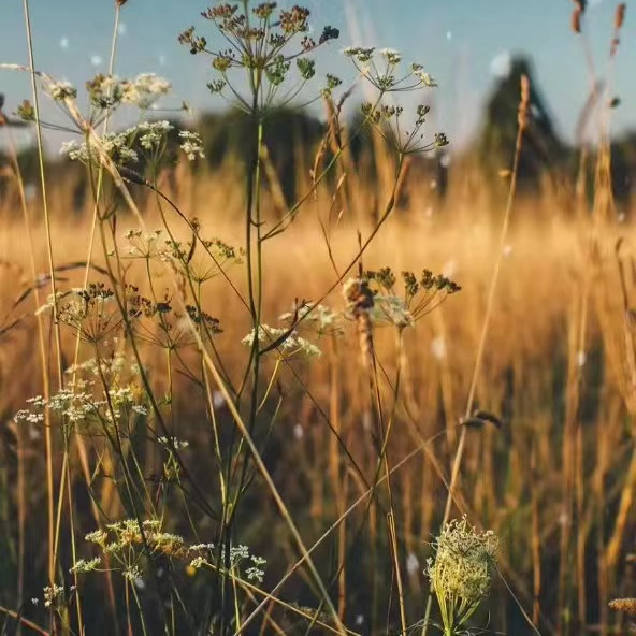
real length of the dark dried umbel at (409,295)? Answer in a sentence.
The span of the dark dried umbel at (409,295) along its longest direction is 1.6 inches.
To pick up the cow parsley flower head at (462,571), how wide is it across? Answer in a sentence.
Edge to edge, the cow parsley flower head at (462,571) spans 1.3 inches.
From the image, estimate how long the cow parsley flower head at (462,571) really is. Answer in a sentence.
The longest side of the cow parsley flower head at (462,571) is approximately 2.2 inches.
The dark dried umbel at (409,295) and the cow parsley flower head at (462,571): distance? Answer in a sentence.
distance from the dark dried umbel at (409,295) to the cow parsley flower head at (462,571) is roughly 5.4 inches
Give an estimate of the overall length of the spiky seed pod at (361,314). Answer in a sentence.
Judging from the image, the spiky seed pod at (361,314) is about 1.6 inches long.
